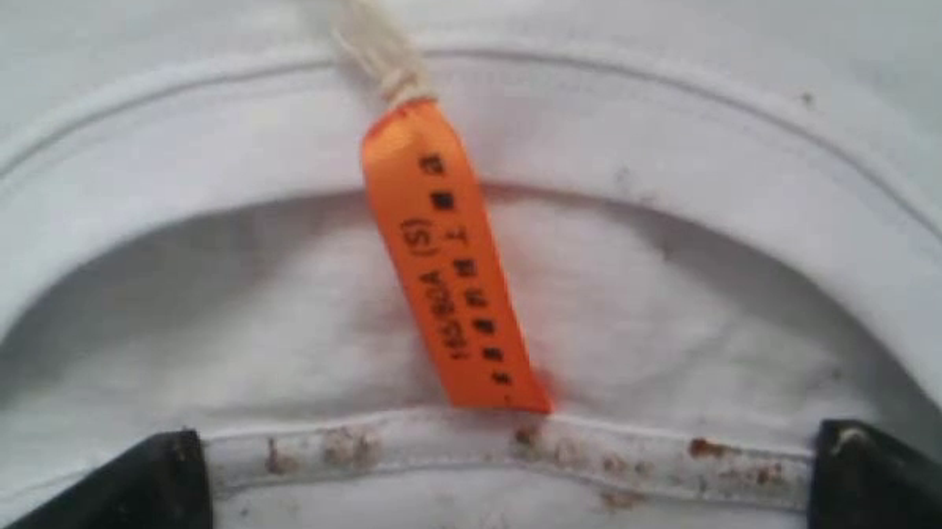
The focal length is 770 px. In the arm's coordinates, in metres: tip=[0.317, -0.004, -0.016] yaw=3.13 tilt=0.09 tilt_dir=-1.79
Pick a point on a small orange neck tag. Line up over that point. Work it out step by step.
Small orange neck tag: pixel (426, 196)
Where the gripper would land: (511, 470)
Gap right in the image ~ -0.012 m
Gap up in the image ~ 0.045 m
Image right, in the arm's axes = (cos(yaw), sin(yaw)) = (cos(3.13), sin(3.13)) = (-1.000, 0.012)
Image up, in the arm's axes = (-sin(yaw), cos(yaw)) = (-0.012, -1.000)
Move = gap right * image right + gap up * image up = -0.012 * (-1.000, 0.012) + 0.045 * (-0.012, -1.000) = (0.011, -0.045) m
Goal = tip + move = (0.317, -0.004) + (0.011, -0.045) = (0.328, -0.049) m
Length of the move = sqrt(0.011**2 + (-0.045)**2) = 0.046 m
Already lined up (within 0.02 m)? 0.046 >= 0.02, so no
